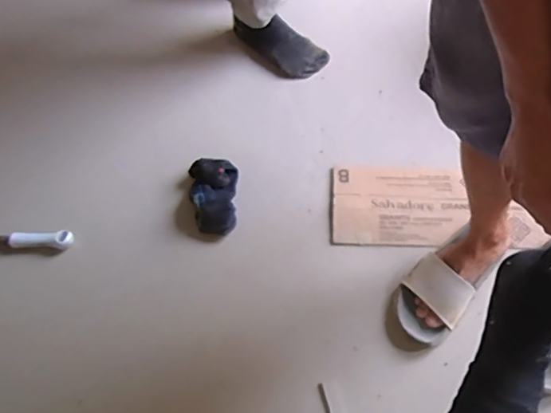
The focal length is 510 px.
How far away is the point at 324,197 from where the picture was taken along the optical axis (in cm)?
97.5

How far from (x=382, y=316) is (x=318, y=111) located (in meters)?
0.46

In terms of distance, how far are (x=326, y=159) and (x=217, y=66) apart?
34.8cm

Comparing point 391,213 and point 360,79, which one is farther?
point 360,79

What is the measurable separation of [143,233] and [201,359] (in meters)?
0.28

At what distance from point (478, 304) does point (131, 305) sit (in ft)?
1.97

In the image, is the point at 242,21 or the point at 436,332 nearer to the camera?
the point at 436,332

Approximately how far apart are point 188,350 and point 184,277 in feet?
0.42

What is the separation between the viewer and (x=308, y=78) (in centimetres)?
111.4

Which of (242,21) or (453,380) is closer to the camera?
(453,380)

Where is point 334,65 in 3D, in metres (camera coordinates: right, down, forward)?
(0.132, -0.313, 1.121)

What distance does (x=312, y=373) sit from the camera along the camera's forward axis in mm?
824

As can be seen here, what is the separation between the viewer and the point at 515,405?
500mm

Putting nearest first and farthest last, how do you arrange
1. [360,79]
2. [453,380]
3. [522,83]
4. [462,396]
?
[522,83] < [462,396] < [453,380] < [360,79]

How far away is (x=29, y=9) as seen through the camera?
1319mm

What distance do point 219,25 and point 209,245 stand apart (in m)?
0.59

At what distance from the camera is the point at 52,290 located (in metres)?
0.96

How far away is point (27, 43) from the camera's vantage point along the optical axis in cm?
124.4

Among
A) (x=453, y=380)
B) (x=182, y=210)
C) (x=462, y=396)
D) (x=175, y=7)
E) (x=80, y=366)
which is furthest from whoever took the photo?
(x=175, y=7)

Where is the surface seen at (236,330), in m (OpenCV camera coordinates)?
(-0.066, 0.210, 0.862)

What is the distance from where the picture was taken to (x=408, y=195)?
0.96 m

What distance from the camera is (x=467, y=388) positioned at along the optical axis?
51.7 cm

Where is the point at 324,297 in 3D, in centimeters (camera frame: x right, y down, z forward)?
(8.6, 15.8, 87.2)
